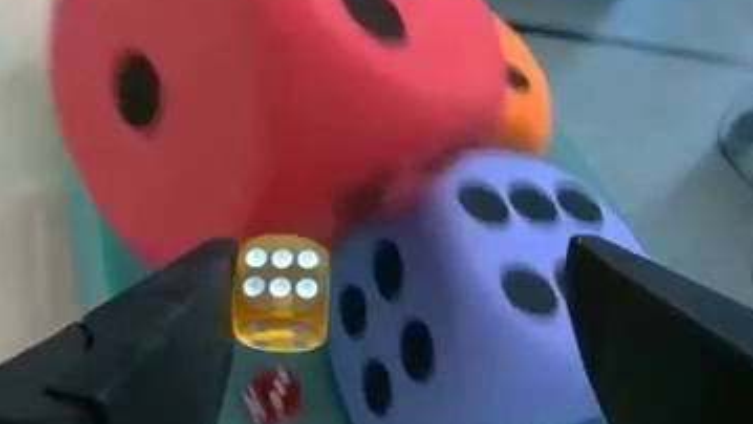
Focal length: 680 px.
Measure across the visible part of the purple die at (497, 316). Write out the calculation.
Physical size ≈ 10.6 cm
Edge pixels: (348, 417), (629, 229)
Size in pixels = √((629 − 348)² + (417 − 229)²) = 338 px
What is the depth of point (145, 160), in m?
0.144
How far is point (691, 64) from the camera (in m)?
2.915
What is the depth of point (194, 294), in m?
0.083
